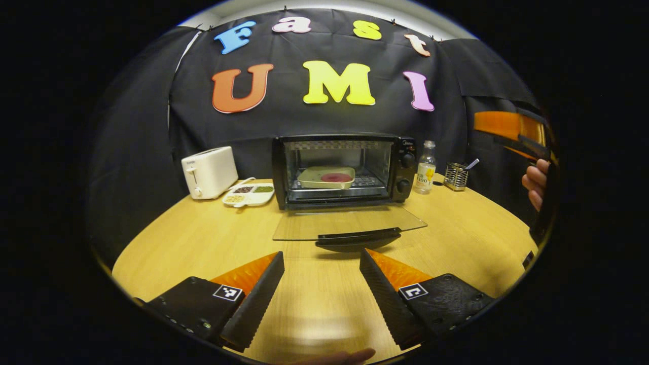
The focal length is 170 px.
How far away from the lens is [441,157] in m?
0.719

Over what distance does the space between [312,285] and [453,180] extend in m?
0.571

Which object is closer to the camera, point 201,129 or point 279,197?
point 279,197

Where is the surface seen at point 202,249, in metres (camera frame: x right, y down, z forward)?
(-0.228, 0.139, 0.224)

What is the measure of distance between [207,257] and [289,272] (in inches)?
6.20

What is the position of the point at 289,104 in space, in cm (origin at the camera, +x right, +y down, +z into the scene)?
(-13.5, -38.1, 58.3)

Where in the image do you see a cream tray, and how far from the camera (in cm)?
[326,178], 40.4 cm

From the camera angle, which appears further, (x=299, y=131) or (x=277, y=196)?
(x=299, y=131)

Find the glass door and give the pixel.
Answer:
(349, 224)

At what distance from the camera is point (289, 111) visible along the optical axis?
59.2cm

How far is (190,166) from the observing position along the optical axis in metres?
0.357

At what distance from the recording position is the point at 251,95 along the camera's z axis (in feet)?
1.789

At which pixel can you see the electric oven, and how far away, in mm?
(345, 170), 454 mm

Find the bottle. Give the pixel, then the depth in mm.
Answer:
[426,174], 405 mm

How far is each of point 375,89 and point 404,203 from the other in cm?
59.0

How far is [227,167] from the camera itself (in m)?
0.505

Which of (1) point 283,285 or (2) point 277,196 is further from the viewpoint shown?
(2) point 277,196

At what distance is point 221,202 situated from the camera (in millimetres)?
416

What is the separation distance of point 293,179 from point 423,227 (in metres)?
0.343

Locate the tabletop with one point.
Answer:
(203,243)

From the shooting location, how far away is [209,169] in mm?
390

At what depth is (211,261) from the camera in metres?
0.200
